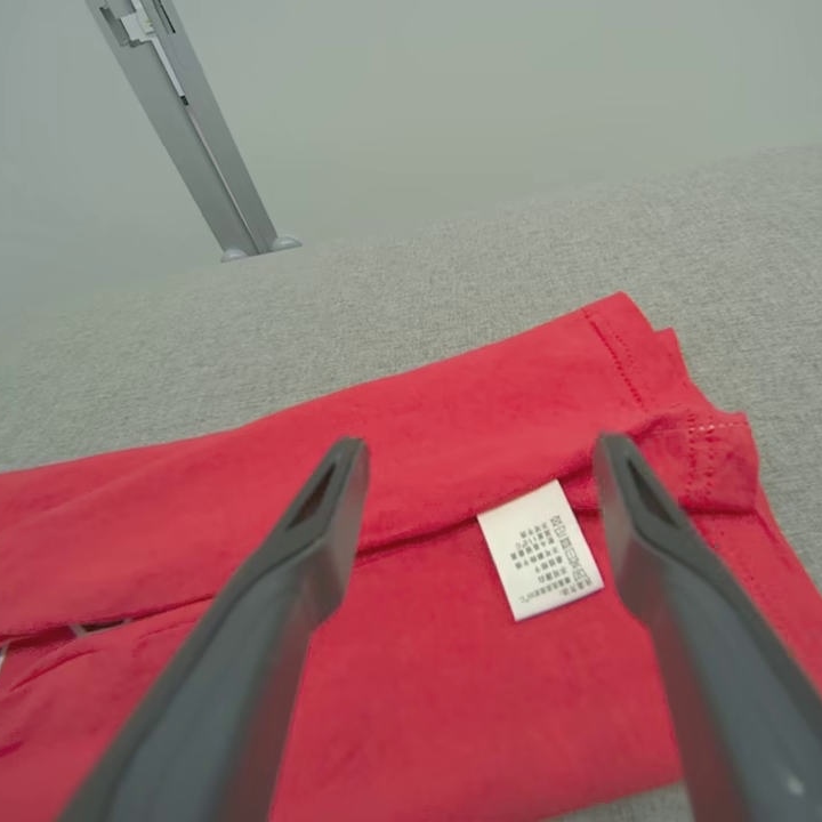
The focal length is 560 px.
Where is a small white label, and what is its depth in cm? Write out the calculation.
Location: (542, 551)
Opposite edges: (517, 498), (561, 606)
Span in the image = √((561 - 517)² + (606 - 498)²) = 117 px
Physical span ≈ 3.2 cm
Depth = focal length × physical span / span in the image = 560 × 3.2 / 117 = 15.3 cm
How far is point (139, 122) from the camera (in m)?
0.596
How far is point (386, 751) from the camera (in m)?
0.137
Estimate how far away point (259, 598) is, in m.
0.072
